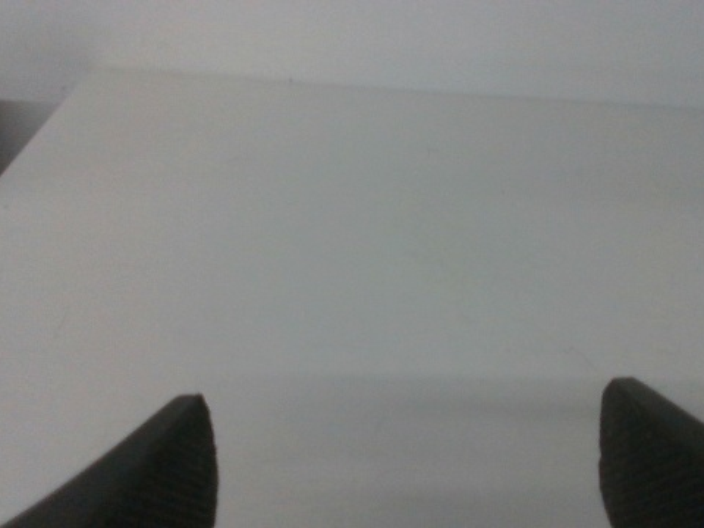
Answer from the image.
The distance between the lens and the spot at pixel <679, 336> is 333 millimetres.
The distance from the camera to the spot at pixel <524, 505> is 248 millimetres.
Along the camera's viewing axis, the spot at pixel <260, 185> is 448 millimetres out.
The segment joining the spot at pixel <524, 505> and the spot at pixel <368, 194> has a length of 245 millimetres.
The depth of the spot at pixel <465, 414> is 285 millimetres.
